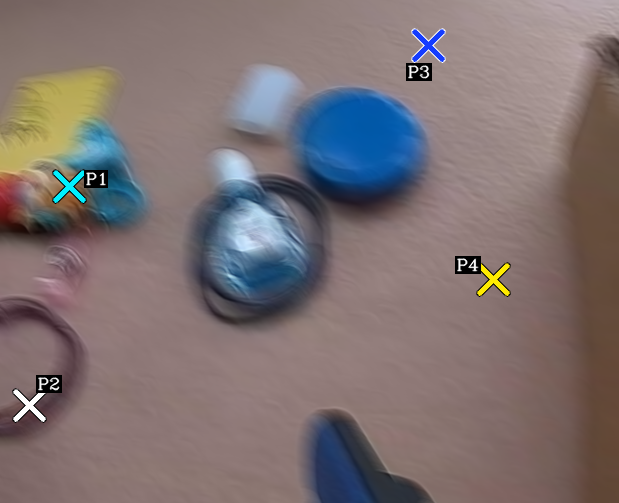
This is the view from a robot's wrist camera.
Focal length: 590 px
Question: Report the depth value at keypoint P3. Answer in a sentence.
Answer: The distance between the camera and keypoint P3 comes out to 0.264m.

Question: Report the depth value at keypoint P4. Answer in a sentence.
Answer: From the look of it, keypoint P4 is 0.205m from the camera.

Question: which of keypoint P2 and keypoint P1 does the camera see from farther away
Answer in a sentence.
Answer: Measured from the camera, the farther of keypoint P2 and keypoint P1 is keypoint P1.

